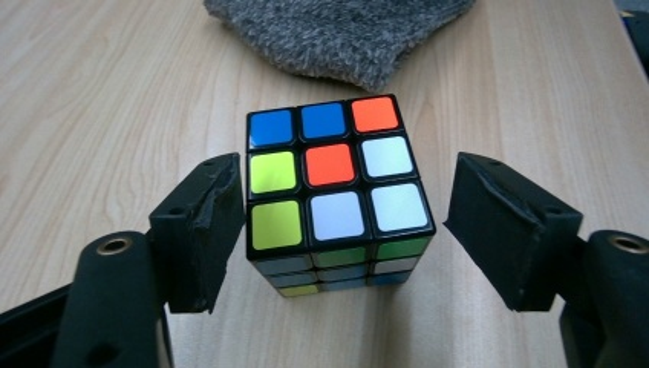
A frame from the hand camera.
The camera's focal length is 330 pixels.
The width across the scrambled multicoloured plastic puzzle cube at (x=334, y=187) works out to 50 millimeters.
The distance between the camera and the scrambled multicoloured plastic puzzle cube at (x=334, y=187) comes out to 96 millimeters.
